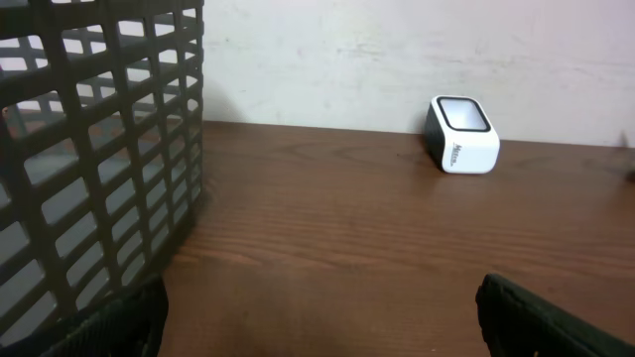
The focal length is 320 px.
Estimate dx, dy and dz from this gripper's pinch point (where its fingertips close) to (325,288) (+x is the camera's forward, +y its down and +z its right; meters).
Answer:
(0.208, 0.069, 0.007)

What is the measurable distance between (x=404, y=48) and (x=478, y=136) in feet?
0.643

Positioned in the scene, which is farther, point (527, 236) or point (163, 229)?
point (527, 236)

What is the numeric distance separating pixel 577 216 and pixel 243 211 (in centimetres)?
44.8

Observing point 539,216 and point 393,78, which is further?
point 393,78

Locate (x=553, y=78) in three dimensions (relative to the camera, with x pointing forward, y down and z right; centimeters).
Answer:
(57.3, -18.1, 42.0)

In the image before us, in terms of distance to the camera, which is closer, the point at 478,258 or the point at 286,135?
the point at 478,258

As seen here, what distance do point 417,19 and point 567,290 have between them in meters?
0.432

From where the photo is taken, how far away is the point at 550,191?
48.6 cm

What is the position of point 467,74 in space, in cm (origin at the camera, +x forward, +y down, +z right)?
(56.8, -18.5, 26.3)

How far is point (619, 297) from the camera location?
1.055 ft

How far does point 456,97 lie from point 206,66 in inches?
16.91

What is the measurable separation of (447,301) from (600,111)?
1.875 feet

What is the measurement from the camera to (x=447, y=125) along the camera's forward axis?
19.26 inches

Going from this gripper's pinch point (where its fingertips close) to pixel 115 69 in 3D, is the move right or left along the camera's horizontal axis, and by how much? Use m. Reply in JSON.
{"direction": "left", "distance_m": 0.110}

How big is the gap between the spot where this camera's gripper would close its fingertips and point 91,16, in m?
0.164

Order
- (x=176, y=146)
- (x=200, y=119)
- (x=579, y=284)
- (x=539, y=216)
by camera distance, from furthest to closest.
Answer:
(x=539, y=216), (x=579, y=284), (x=200, y=119), (x=176, y=146)

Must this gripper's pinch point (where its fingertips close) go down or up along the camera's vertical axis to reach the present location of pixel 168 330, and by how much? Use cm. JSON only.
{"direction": "down", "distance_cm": 8.7}

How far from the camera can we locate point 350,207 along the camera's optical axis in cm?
41.2

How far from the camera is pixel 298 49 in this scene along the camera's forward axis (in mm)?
544

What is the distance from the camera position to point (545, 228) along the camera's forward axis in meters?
0.407

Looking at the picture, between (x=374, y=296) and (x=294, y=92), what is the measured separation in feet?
1.313

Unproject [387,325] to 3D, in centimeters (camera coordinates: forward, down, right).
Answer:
(27.5, 12.6, 5.8)

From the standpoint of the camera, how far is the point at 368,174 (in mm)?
486

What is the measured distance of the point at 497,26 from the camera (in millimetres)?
527

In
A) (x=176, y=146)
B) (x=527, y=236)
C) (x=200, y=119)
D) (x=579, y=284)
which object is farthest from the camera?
(x=527, y=236)

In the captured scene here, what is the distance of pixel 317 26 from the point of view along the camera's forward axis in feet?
1.725
